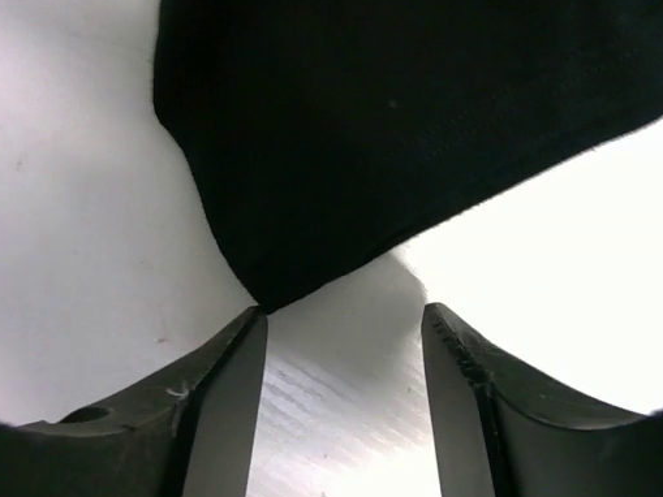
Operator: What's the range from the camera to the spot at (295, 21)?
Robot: 13.5 cm
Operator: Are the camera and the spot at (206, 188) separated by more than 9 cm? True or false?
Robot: True
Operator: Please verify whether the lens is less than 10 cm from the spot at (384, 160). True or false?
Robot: False
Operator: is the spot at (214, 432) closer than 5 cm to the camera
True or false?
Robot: False
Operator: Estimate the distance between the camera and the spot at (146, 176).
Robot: 14.4 cm
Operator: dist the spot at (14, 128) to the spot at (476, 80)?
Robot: 12.7 cm
